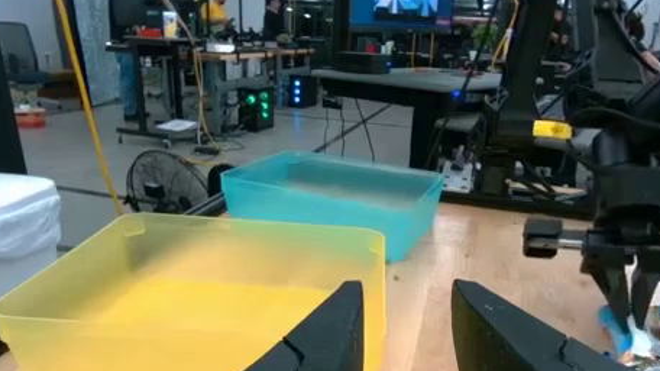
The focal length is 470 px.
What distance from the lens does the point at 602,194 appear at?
0.392 metres

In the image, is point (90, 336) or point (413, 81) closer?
point (90, 336)

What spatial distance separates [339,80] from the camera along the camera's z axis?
1.280m

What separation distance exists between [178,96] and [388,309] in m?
4.659

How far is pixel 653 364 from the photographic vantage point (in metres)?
0.338

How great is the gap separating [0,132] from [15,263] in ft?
3.352

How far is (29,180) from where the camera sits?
1.507 m

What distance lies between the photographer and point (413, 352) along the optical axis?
388 millimetres

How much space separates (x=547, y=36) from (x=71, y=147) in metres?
4.539

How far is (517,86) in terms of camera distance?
2.151ft

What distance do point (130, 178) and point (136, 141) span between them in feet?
8.227

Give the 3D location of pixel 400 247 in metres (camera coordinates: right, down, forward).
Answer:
(0.084, 0.073, 0.548)

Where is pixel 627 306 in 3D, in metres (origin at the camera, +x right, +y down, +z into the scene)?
(0.254, 0.103, 0.377)

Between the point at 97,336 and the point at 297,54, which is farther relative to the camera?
the point at 297,54

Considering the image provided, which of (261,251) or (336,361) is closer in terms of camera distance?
(336,361)

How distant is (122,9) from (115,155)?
123.9 cm

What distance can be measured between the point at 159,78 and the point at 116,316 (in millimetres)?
4973

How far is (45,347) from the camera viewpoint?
31.1 cm

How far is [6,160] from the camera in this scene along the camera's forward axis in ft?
7.178

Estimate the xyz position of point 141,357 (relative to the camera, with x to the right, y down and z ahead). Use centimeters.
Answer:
(-12.3, 11.2, 30.6)

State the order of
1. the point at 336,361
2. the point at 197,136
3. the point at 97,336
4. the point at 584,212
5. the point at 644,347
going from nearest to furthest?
the point at 336,361
the point at 97,336
the point at 644,347
the point at 584,212
the point at 197,136

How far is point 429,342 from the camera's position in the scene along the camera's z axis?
402 mm

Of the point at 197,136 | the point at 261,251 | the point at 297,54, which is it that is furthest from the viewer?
the point at 297,54
